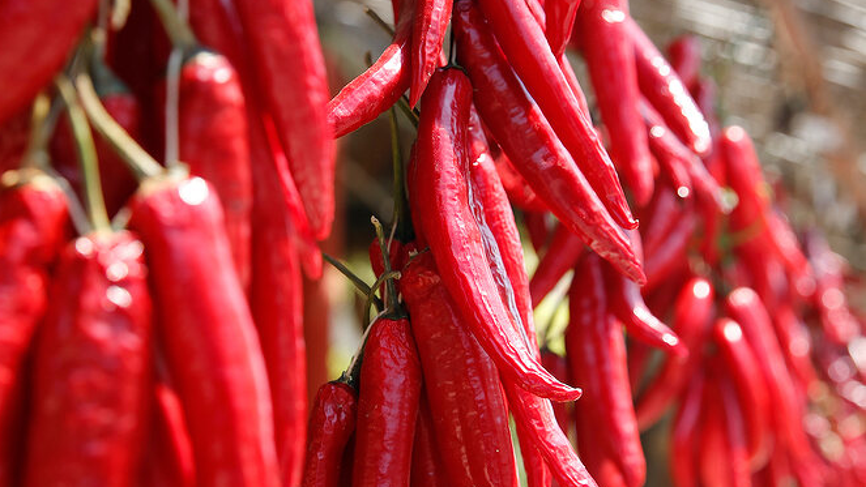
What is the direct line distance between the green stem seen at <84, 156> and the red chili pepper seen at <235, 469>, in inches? 2.7
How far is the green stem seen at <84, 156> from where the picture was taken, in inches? 14.2
